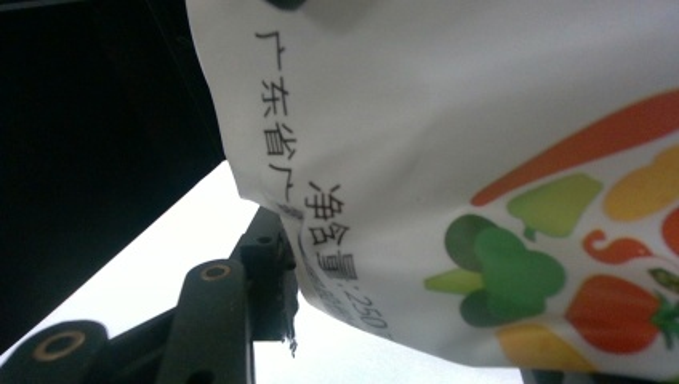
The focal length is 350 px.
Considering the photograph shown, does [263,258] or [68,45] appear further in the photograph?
[68,45]

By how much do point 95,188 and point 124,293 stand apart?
78.7 cm

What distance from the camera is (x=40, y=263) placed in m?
0.862

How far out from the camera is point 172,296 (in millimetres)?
307

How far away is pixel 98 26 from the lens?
89.7cm

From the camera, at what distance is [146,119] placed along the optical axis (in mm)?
1027

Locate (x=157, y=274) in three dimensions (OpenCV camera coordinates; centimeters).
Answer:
(-17.8, 8.1, 34.0)

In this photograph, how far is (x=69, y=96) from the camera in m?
0.876

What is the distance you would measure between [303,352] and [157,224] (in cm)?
29.3

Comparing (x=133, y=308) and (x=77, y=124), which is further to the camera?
(x=77, y=124)

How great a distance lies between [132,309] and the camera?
11.99 inches

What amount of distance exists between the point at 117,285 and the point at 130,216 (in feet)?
2.620

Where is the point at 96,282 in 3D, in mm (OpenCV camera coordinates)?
(-248, 93, 354)

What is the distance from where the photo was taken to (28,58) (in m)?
0.805

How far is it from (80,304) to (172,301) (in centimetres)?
10.5

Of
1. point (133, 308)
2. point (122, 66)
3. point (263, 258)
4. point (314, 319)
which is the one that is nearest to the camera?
point (263, 258)

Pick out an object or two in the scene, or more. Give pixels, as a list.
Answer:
- pouch (481, 160)

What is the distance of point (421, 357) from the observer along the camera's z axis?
0.204 meters
